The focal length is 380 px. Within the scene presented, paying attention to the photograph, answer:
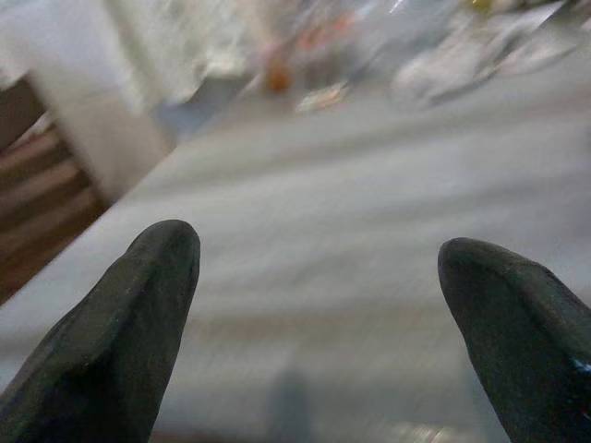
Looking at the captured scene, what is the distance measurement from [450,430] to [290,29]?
381 mm

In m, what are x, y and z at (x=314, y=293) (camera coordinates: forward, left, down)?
(0.186, -0.009, 0.037)

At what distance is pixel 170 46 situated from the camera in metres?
0.73

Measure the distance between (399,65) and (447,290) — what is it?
0.38 metres

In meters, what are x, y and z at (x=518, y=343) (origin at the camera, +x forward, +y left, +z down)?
(0.068, -0.041, 0.023)

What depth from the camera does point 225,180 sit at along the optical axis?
332mm

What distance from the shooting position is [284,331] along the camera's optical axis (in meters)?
0.17

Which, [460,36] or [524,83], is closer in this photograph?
[524,83]

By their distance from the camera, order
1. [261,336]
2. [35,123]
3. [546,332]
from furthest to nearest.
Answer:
[35,123]
[261,336]
[546,332]

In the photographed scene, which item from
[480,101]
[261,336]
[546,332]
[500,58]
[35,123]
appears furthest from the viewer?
[35,123]

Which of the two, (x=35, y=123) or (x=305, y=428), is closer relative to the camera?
(x=305, y=428)

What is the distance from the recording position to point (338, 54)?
0.44 meters

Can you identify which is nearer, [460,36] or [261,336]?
[261,336]

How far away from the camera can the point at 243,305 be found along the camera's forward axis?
7.65 inches

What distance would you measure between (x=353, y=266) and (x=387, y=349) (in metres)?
0.05

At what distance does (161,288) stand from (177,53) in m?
0.77

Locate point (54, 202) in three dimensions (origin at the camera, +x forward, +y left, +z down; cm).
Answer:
(84.8, 55.3, -3.9)

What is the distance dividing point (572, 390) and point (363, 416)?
0.287ft

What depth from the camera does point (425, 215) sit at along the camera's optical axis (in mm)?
209

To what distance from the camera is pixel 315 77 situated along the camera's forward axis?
16.40 inches

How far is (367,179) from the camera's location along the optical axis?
0.26 m

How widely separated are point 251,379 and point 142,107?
797 mm

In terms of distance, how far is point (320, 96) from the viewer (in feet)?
1.40
